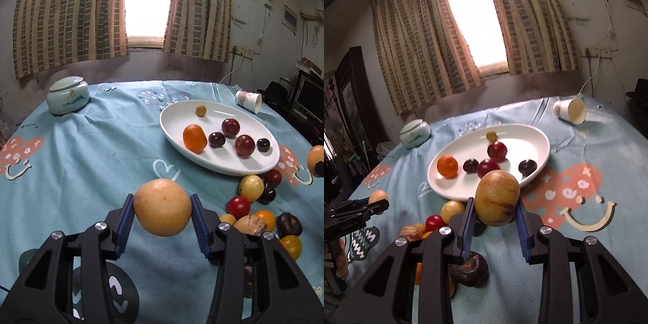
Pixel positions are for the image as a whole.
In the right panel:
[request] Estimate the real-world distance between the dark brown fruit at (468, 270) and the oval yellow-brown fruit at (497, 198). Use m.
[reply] 0.102m
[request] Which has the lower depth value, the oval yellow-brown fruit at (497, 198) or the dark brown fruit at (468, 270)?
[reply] the oval yellow-brown fruit
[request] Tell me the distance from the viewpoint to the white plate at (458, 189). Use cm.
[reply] 27.7cm
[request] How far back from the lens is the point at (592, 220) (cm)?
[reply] 14.8cm
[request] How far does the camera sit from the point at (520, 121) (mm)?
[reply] 456mm
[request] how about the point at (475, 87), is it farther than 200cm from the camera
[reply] no
